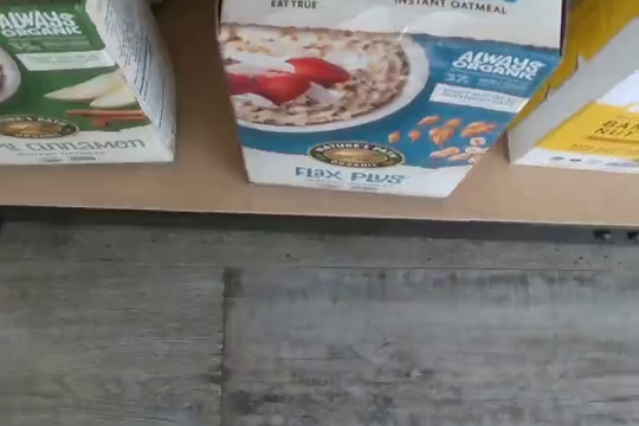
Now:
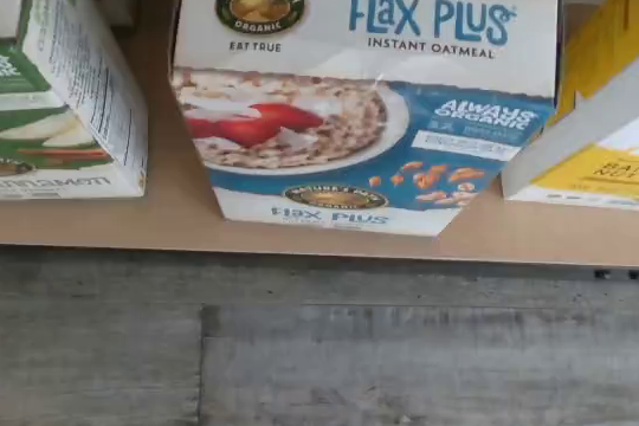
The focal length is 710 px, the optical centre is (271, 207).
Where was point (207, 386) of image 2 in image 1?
[230, 342]
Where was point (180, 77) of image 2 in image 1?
[226, 32]
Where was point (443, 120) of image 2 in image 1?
[459, 72]
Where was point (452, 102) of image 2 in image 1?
[469, 54]
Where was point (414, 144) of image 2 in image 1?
[432, 98]
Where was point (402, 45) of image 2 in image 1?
[425, 2]
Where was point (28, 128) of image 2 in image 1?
[79, 88]
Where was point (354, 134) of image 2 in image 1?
[378, 89]
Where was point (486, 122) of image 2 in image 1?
[499, 73]
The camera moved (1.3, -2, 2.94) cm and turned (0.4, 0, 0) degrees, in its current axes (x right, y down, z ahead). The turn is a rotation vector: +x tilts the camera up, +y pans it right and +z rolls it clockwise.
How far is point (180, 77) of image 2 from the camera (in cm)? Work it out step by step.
Match in image 1: (226, 32)
Lens distortion: small
Corrected for the turn = (226, 32) rotated by (-0.4, 0, 0) degrees = (226, 37)
Disparity in x = 226 − 180 = 46 px
Pixels from centre = 226 − 271 = -45 px
Depth = (focal length × move right − pixels from centre × move ahead) ÷ disparity = (710 × 1.3 − (-45) × 2.94) ÷ 46 = (923 − (-132.3)) ÷ 46 = 1055.3 ÷ 46 = 22.9 cm
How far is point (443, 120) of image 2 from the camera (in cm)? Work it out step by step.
Match in image 1: (459, 72)
Lens distortion: small
Corrected for the turn = (459, 72) rotated by (-0.4, 0, 0) degrees = (459, 77)
Disparity in y = 77 − 120 = -43 px
Pixels from centre = 77 − 207 = -130 px
Depth = (focal length × move down − pixels from centre × move ahead) ÷ disparity = (710 × (-2) − (-130) × 2.94) ÷ (-43) = (-1420 − (-382.2)) ÷ (-43) = -1037.8 ÷ (-43) = 24.1 cm
